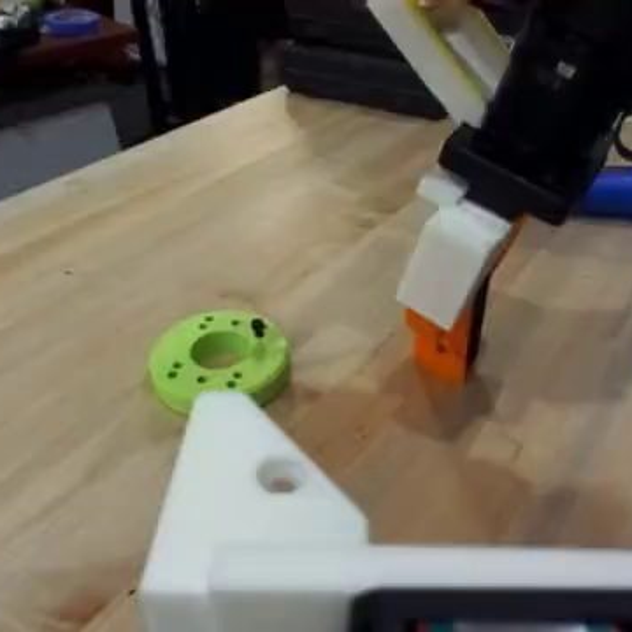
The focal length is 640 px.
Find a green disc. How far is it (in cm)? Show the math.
Position in the image: (222, 351)
Opposite edges: (150, 366), (288, 353)
Size in the image = √((288 - 150)² + (366 - 353)²) = 139 px
Physical size ≈ 8.7 cm
Distance from the camera = focal length · physical size / size in the image = 640 · 8.7 / 139 = 40.1 cm
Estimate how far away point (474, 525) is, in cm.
33.8
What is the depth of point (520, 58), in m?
0.27
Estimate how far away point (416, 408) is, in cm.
40.4
